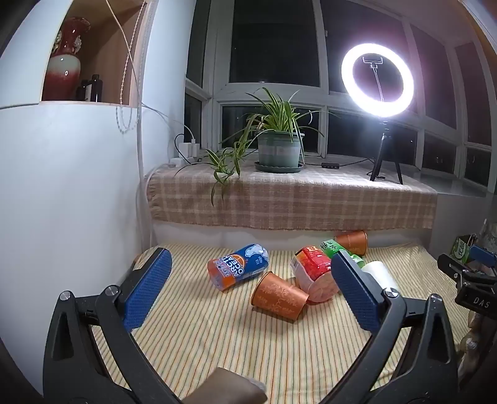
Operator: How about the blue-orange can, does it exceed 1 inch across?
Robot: yes
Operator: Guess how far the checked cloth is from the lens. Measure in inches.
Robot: 18.3
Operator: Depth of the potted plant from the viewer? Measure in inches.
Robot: 20.6
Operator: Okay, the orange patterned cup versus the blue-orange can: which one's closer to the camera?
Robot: orange patterned cup
